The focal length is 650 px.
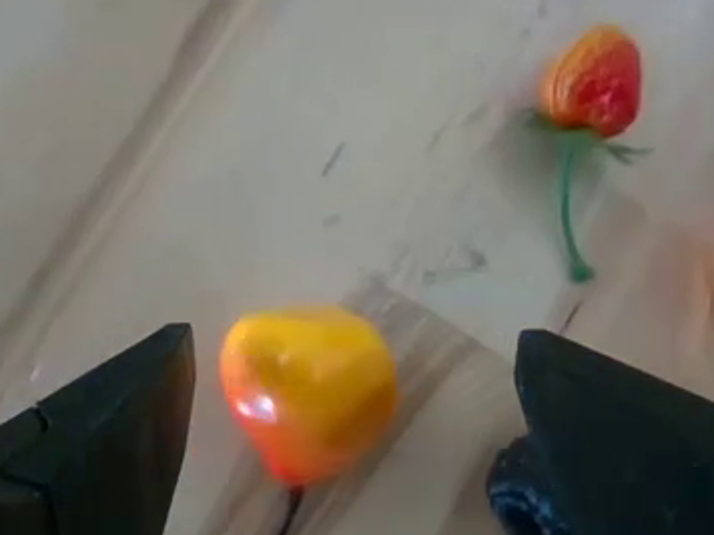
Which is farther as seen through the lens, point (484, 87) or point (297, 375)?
point (484, 87)

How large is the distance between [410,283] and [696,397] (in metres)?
0.071

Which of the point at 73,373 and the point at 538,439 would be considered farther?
the point at 73,373

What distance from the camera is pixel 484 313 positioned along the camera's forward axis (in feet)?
0.487

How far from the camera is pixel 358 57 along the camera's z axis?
151mm

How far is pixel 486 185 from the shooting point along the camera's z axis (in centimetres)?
15.3

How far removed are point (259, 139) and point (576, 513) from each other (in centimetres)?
9.6

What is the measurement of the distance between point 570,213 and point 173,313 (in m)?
0.094

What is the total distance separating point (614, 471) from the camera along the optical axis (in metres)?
0.083

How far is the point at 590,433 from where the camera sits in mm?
88

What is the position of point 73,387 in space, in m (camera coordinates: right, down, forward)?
(-0.036, 0.015, 0.079)

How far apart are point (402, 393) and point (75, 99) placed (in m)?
0.096

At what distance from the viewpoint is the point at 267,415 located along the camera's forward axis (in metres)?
0.113

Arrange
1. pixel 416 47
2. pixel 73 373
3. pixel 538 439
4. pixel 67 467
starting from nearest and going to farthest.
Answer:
pixel 67 467 < pixel 538 439 < pixel 73 373 < pixel 416 47

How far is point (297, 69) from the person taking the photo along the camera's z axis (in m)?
0.148

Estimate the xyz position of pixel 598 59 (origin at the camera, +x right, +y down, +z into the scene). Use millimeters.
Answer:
(52, -45, 144)

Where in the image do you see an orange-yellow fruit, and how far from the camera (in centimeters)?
[307, 393], 11.3 centimeters

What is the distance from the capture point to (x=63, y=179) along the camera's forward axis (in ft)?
0.439
